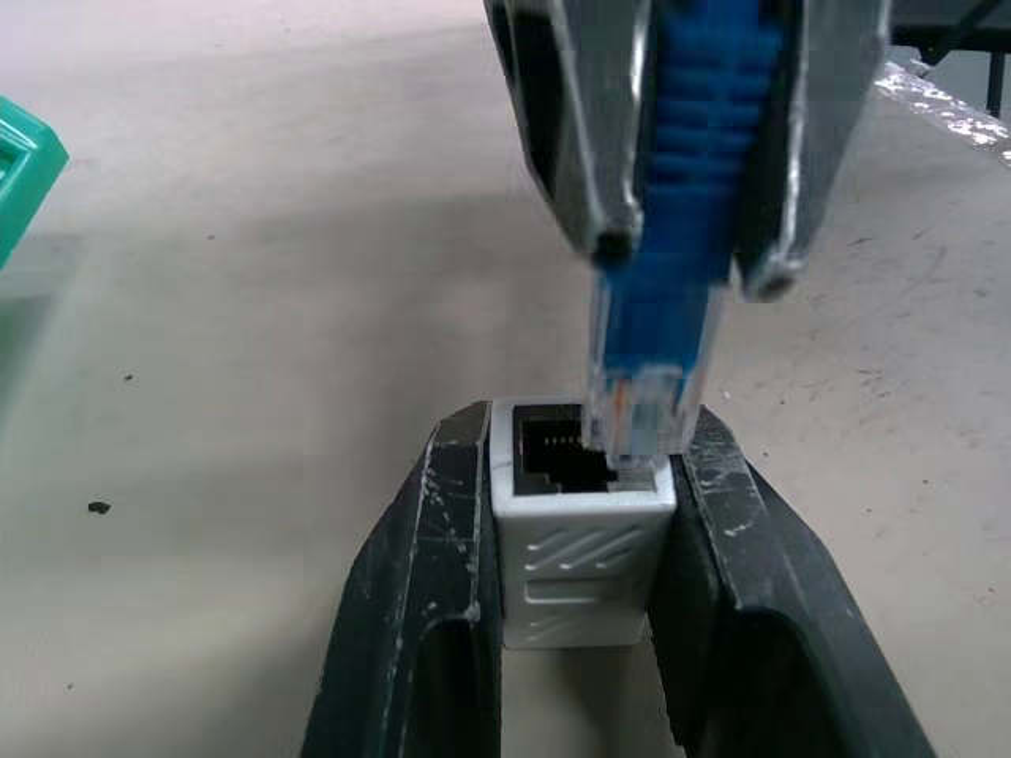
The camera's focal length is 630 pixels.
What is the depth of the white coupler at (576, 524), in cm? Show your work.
Actual size ~ 1.9 cm
Opposite edges: (495, 524), (668, 524)
Apparent size = 668 - 495 = 173 px
Depth = focal length * actual size / apparent size = 630 * 1.9 / 173 = 6.9 cm
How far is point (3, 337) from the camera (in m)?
0.130
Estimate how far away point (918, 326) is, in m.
0.120
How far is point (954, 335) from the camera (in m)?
0.118
